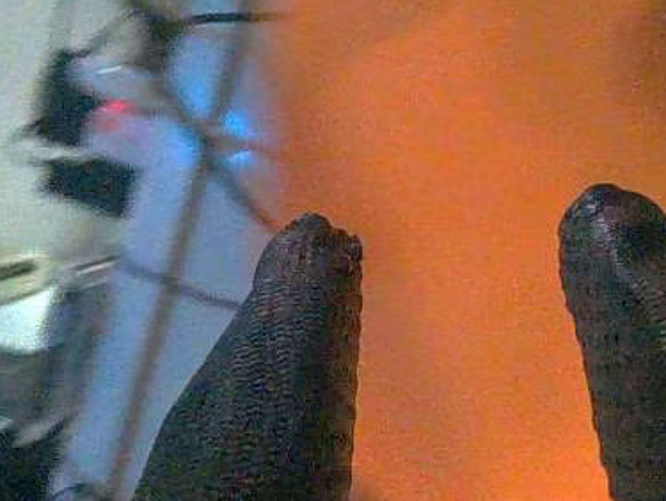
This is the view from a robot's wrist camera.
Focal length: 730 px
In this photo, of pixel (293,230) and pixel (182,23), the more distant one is pixel (182,23).
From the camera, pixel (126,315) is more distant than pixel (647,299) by 464 millimeters.
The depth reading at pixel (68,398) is 532 millimeters.
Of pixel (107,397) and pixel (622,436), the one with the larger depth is pixel (107,397).
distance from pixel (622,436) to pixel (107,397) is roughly 511 millimeters
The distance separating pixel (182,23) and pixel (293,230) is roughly 457 millimeters.
